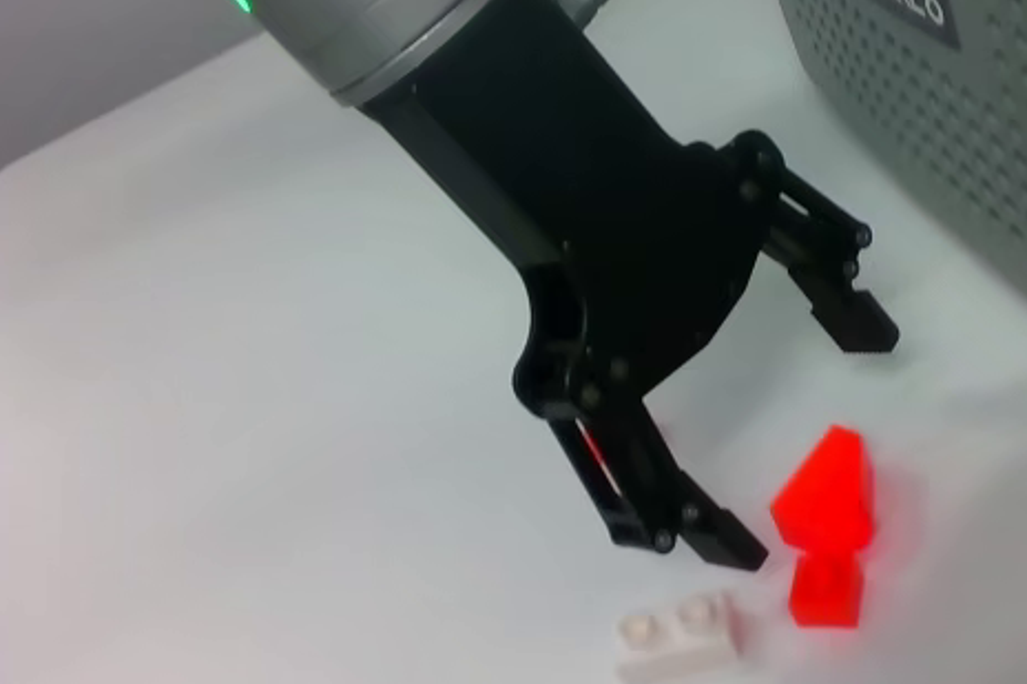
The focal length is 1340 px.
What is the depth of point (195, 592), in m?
0.424
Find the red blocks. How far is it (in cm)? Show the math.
Pixel: (824, 492)
Opposite edges: (823, 434), (823, 627)
Span in pixels = 627 - 434 = 193 px
True span ~ 5.2 cm
Distance = focal length * true span / span in pixels = 1340 * 5.2 / 193 = 36.1 cm
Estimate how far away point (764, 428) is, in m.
0.393
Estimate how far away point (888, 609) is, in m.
0.333
